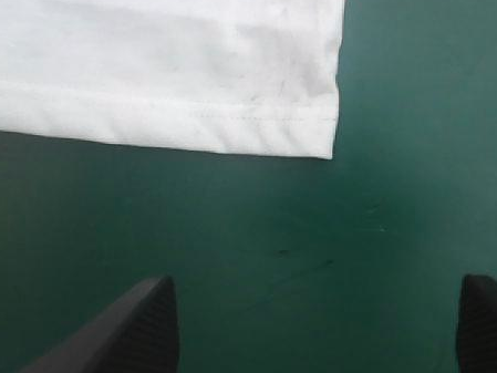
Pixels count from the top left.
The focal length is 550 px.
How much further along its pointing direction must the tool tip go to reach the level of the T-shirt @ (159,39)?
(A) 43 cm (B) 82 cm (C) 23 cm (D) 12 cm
(D) 12 cm
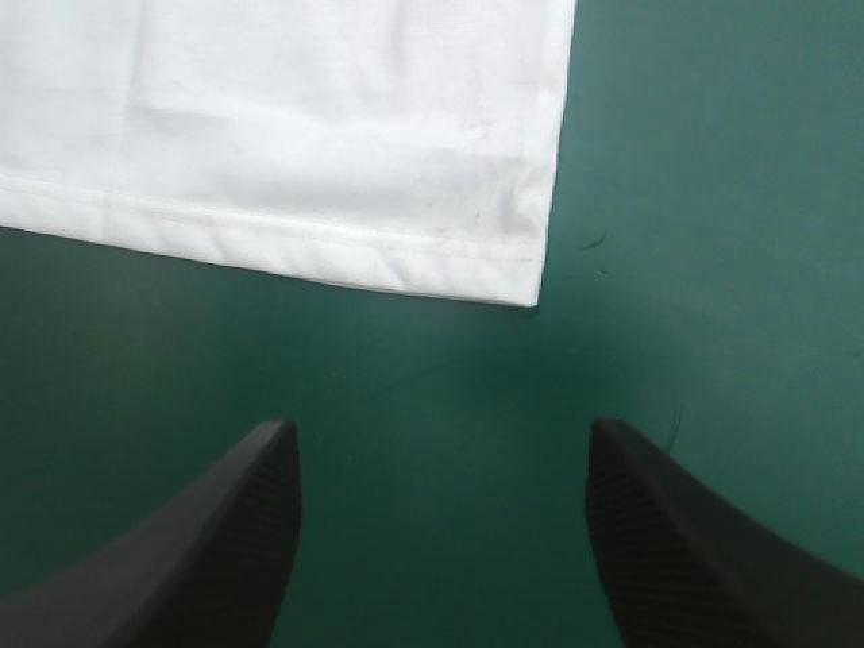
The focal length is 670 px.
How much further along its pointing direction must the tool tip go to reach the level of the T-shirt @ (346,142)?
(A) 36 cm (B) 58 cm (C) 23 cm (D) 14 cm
(D) 14 cm
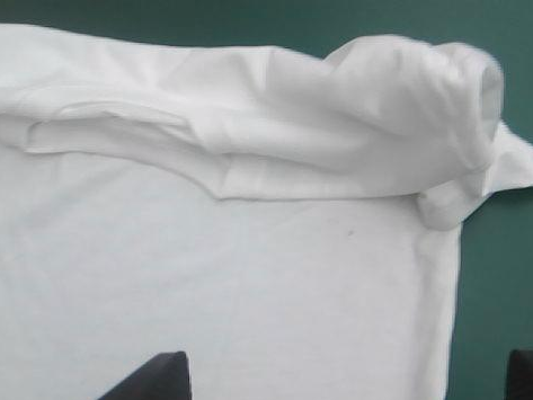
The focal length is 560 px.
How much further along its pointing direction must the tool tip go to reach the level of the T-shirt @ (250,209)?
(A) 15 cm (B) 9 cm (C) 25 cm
(C) 25 cm
